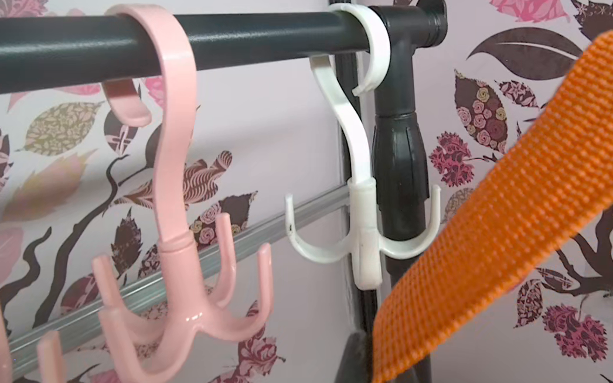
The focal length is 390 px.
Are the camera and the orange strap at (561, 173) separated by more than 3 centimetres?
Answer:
Yes
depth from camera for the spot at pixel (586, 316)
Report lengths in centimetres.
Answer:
55 centimetres
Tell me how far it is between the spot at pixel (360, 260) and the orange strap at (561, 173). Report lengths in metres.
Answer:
0.16 metres
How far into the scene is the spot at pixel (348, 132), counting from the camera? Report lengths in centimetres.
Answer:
20 centimetres
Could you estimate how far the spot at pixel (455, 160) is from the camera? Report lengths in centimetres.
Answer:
64 centimetres
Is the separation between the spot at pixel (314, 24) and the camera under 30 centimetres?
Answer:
Yes
